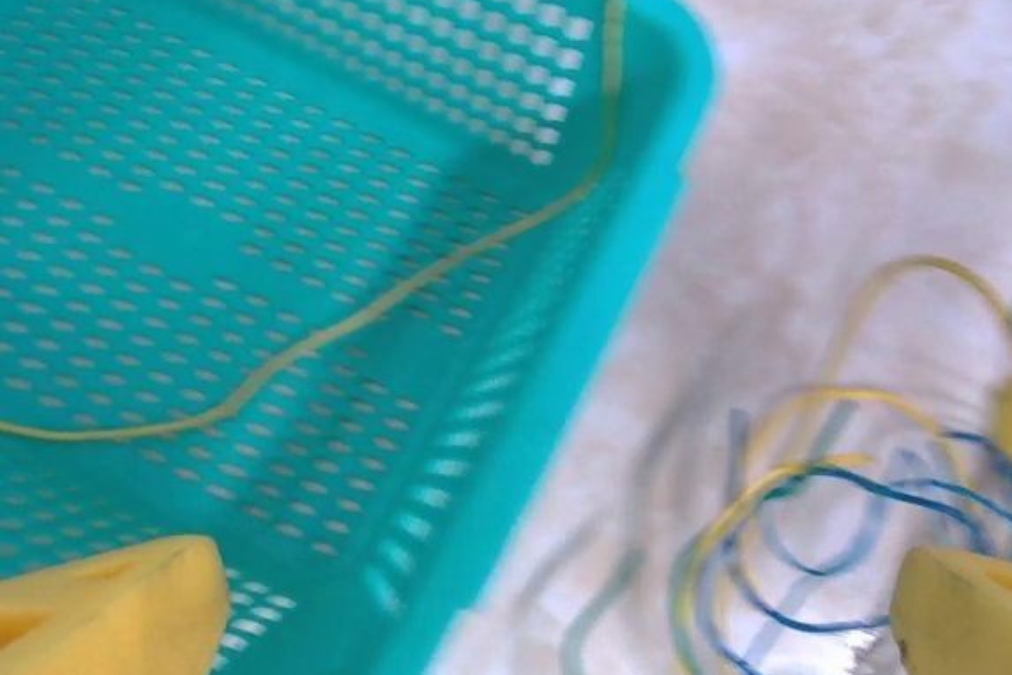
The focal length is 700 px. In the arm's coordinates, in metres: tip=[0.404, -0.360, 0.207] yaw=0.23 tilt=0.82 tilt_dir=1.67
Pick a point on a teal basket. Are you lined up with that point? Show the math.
Teal basket: at (276, 98)
Where the gripper would land if lowered vertically: (509, 580)
Gap right in the picture ≈ -0.106 m
Gap up in the picture ≈ 0.206 m
Picture right, in the arm's axes = (cos(yaw), sin(yaw)) = (cos(0.23), sin(0.23)) = (0.974, 0.228)
Picture up, in the arm's axes = (-sin(yaw), cos(yaw)) = (-0.228, 0.974)
Move = gap right · picture right + gap up · picture up = -0.106 · (0.974, 0.228) + 0.206 · (-0.228, 0.974) = (-0.150, 0.176) m
Target = tip + move = (0.404, -0.360) + (-0.150, 0.176) = (0.254, -0.184) m
Distance to move = √((-0.150)² + 0.176²) = 0.231 m
Lined up (within 0.02 m)? 0.231 ≥ 0.02, so no
